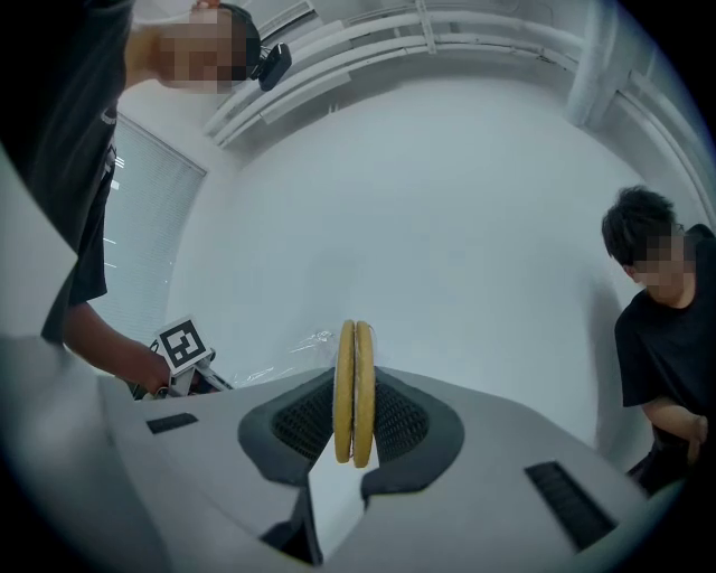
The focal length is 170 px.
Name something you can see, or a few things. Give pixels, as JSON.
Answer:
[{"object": "slippers", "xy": [354, 381]}]

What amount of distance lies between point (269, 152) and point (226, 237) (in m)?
0.895

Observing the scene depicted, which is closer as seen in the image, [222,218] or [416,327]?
[416,327]

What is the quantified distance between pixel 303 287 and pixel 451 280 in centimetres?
54.9

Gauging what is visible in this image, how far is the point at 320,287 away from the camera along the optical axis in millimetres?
651

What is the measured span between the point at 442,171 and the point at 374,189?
0.301 meters

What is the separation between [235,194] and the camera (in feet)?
3.993

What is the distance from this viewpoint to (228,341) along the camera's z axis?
2.426 feet

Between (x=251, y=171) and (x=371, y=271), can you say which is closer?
(x=371, y=271)

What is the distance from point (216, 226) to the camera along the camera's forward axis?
3.827 feet

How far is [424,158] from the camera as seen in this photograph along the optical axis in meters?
0.624

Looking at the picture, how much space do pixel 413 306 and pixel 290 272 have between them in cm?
52.9

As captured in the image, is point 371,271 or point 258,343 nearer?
point 371,271

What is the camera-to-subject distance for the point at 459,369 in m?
0.426

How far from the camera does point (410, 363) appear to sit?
1.583ft

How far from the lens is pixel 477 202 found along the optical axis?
1.664 ft

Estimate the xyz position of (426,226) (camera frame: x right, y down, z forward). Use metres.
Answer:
(0.254, -0.204, 0.559)

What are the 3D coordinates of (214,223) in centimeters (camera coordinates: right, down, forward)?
(-124.6, -53.4, 118.7)
